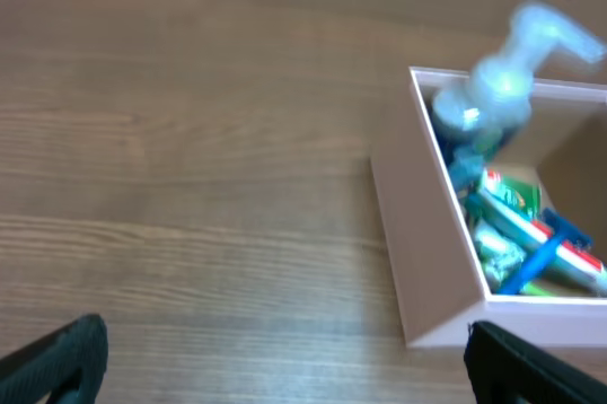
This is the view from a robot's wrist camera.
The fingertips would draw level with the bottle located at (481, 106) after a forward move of 19.1 cm.
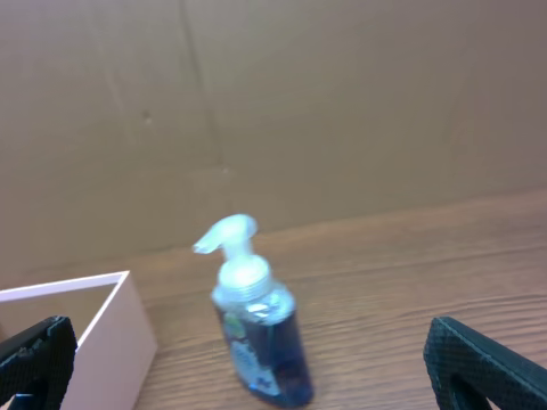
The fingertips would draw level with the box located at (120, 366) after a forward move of 17.2 cm.
